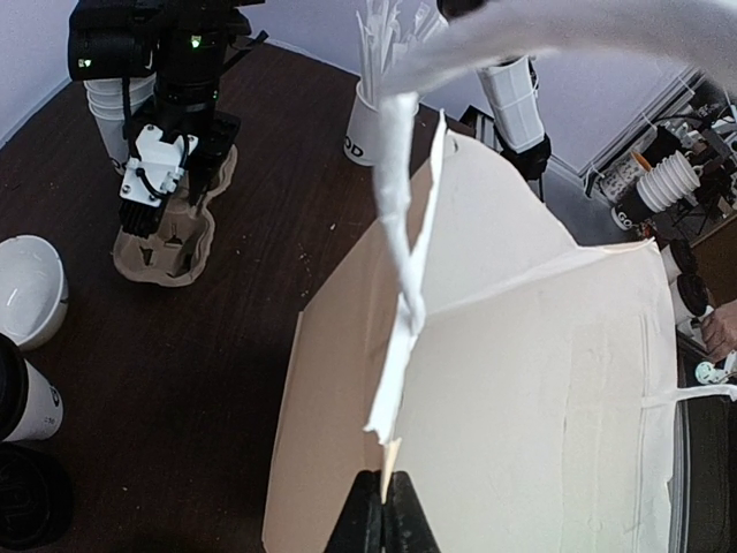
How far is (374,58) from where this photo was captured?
0.385 metres

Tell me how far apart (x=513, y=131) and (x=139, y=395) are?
52.8 cm

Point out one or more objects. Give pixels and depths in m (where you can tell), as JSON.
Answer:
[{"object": "moulded cardboard cup carrier", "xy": [167, 236], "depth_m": 0.383}, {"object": "takeout coffee", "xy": [33, 401]}, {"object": "open-topped white cup", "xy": [23, 289]}, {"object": "brown paper bag", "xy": [518, 381]}, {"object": "loose black lid", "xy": [23, 512]}]

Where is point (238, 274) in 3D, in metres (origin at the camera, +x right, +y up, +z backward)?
(-0.156, 0.015, -0.412)

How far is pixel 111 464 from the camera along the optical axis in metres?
0.278

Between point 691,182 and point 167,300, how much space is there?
89.9cm

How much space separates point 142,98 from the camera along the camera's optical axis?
0.945ft

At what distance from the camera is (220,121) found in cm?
32.8

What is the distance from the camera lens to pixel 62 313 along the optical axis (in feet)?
0.935

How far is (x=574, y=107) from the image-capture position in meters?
0.663

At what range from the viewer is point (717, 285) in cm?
217.4

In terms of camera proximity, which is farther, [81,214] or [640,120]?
[640,120]

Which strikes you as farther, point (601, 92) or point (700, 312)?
point (601, 92)

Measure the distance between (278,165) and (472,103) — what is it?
46.6 cm

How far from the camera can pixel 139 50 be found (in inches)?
8.27

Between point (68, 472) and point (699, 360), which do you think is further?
point (699, 360)

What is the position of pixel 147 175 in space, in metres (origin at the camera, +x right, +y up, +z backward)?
(-0.181, 0.088, -0.259)

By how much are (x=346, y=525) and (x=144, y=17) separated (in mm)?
312
